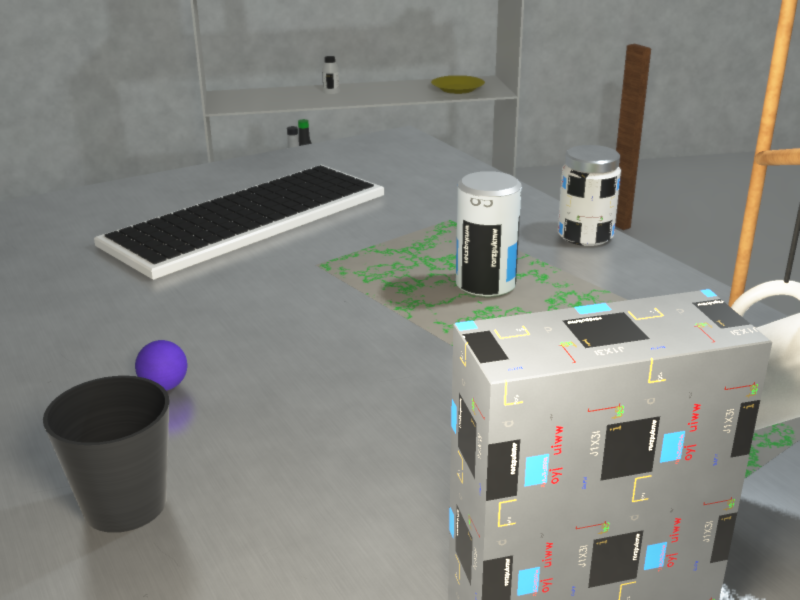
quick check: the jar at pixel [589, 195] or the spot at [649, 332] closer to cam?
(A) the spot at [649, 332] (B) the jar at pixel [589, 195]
A
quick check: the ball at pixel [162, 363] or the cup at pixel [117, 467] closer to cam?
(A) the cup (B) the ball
A
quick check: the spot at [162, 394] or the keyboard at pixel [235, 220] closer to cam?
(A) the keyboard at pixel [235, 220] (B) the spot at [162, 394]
B
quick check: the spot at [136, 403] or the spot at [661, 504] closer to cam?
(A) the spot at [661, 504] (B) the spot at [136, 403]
A
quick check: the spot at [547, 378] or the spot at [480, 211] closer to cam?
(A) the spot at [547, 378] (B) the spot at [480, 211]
A
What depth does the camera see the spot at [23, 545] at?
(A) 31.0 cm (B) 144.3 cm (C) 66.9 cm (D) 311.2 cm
C
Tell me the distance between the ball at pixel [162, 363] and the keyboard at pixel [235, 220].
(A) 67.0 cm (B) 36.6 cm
B
